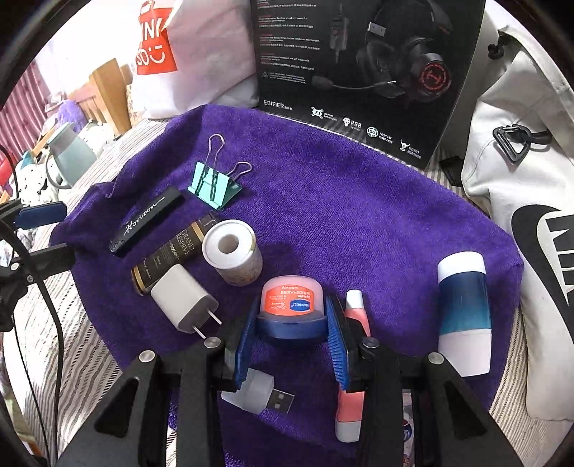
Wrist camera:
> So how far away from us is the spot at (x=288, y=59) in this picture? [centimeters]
Roughly 16.4 cm.
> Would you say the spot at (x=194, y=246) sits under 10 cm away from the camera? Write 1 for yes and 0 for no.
0
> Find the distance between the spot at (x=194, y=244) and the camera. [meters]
Roughly 0.136 m.
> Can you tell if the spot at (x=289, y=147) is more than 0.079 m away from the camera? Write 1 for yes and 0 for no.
1
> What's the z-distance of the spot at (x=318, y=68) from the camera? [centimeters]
Roughly 16.0 cm.
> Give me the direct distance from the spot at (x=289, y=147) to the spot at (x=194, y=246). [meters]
Roughly 0.109 m.
